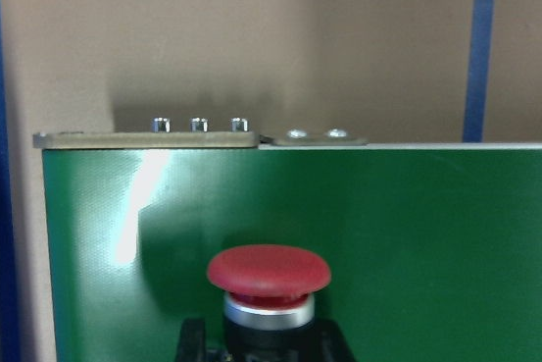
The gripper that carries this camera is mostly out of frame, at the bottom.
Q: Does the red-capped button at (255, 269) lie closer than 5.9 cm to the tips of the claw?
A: Yes
